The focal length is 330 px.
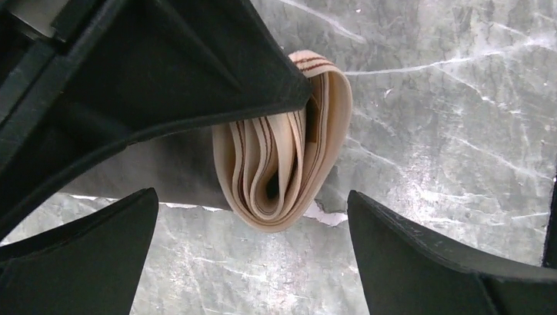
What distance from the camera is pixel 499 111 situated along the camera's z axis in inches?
6.95

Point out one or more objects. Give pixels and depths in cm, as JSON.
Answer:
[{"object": "underwear", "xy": [285, 157], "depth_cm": 13.8}]

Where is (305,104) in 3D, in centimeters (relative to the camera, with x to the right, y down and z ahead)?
(1.1, -2.2, 14.0)

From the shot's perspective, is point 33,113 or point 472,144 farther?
point 472,144

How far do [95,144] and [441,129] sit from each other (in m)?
0.166

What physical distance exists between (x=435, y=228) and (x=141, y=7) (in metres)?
0.178

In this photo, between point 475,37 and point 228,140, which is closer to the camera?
point 228,140

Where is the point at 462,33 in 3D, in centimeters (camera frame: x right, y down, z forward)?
(9.4, -6.4, 17.3)

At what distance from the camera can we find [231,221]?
0.646 ft

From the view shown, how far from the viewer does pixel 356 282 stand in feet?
0.640

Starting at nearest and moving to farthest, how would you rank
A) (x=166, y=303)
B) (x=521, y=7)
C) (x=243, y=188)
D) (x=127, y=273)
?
(x=127, y=273) < (x=243, y=188) < (x=521, y=7) < (x=166, y=303)

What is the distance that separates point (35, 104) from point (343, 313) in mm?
189

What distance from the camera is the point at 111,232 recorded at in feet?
0.342

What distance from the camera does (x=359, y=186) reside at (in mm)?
188

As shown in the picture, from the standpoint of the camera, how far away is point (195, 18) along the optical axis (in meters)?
0.104

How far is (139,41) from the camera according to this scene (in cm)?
9.4

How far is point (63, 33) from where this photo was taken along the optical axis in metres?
0.075
